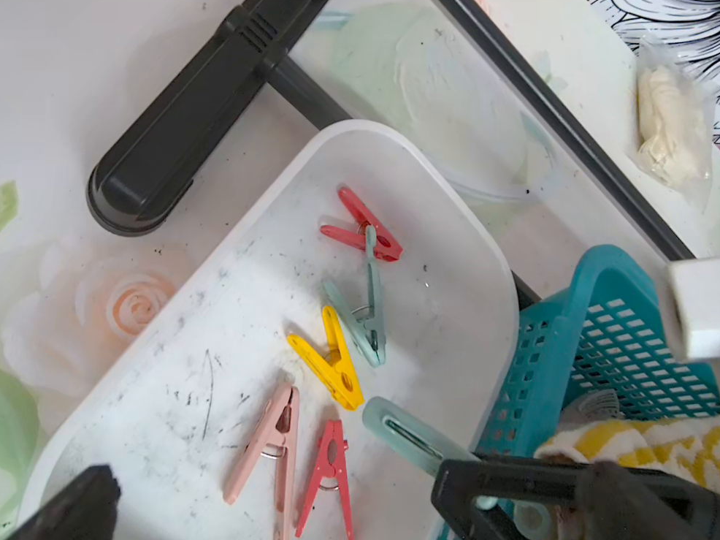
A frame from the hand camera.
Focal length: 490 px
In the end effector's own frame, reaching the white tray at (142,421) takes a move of 10.3 centimeters left, 10.1 centimeters down and 10.7 centimeters forward.
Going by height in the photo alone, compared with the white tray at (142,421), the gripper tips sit lower.
